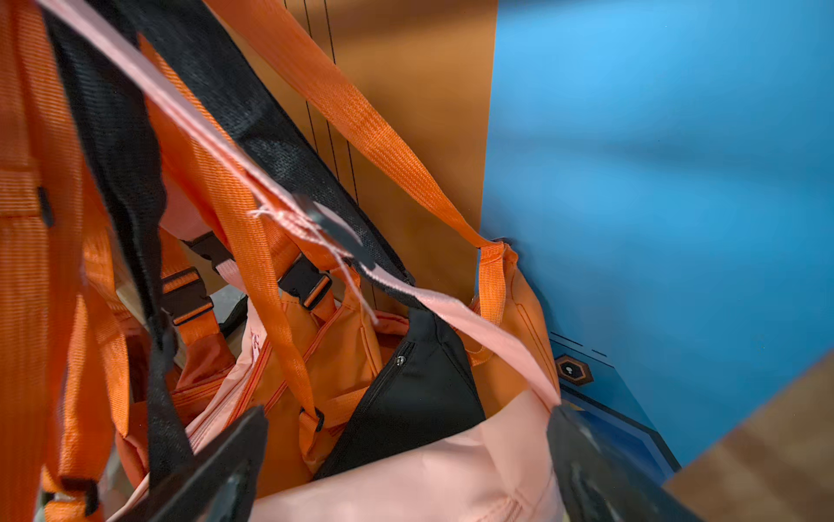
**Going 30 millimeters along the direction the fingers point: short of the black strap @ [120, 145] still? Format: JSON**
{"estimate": true}

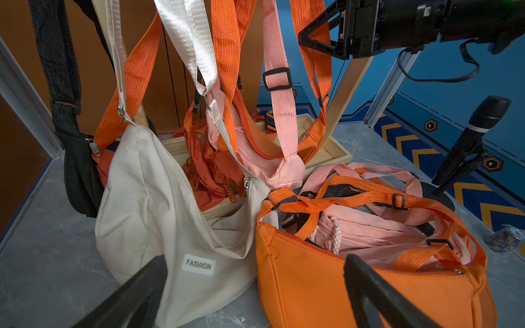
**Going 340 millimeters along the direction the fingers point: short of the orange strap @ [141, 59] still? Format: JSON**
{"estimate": false}

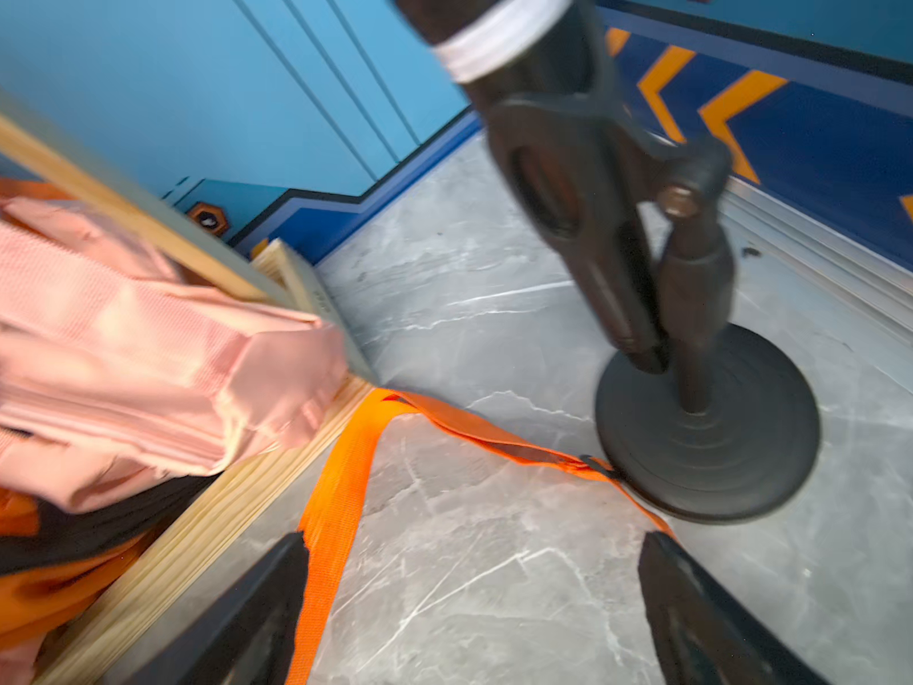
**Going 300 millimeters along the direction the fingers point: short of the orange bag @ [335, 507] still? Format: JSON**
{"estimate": false}

